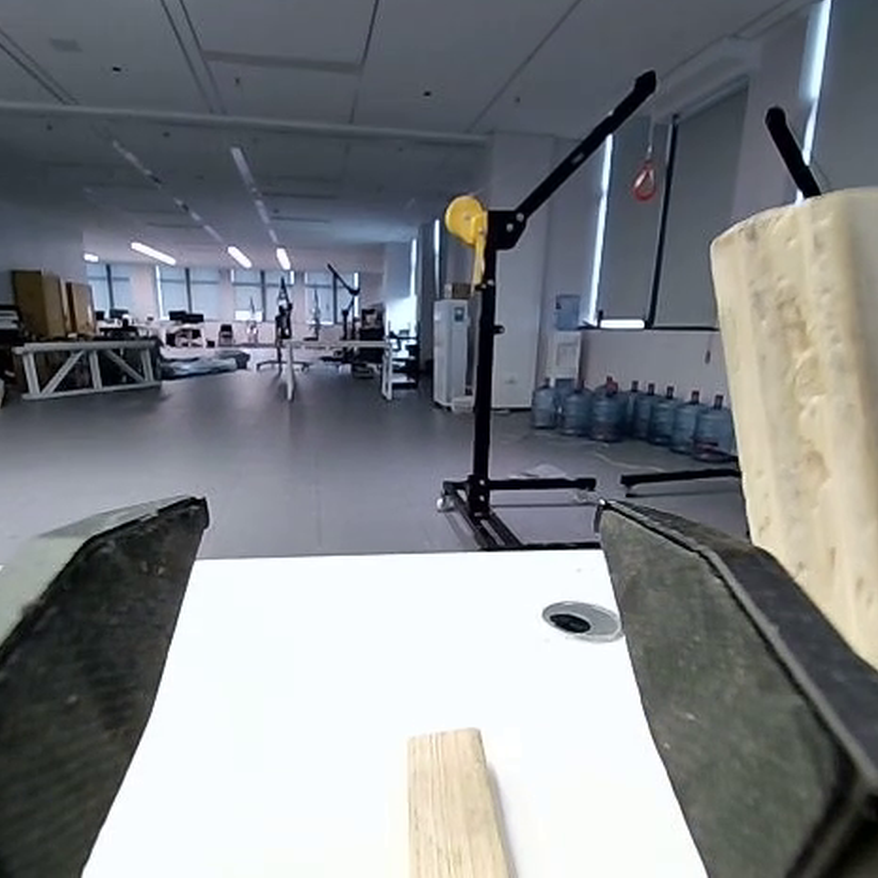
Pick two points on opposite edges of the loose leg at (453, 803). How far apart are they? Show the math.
Actual size ≈ 3.7 cm
Edge pixels: (407, 805), (498, 802)
Size in the image = sqrt((498 - 407)^2 + (805 - 802)^2) = 91 px
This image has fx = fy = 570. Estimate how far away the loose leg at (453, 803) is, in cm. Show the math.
Distance from the camera = focal length * actual size / size in the image = 570 * 3.7 / 91 = 23.2 cm
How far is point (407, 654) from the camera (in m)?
0.375
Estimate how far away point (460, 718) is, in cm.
31.6
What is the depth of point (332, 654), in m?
0.374
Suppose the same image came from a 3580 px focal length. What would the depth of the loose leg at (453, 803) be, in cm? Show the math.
Distance from the camera = focal length * actual size / size in the image = 3580 * 3.7 / 91 = 145.6 cm
